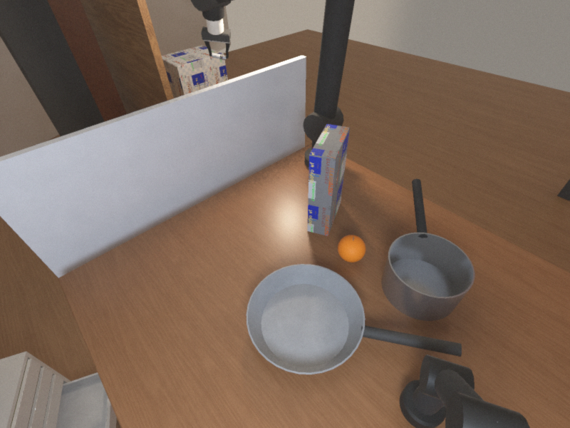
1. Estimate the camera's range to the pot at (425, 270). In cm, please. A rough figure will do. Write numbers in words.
seventy-four centimetres
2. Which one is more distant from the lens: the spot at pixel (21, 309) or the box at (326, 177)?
the spot at pixel (21, 309)
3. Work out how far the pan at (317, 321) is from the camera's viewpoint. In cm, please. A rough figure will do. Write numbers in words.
sixty-five centimetres
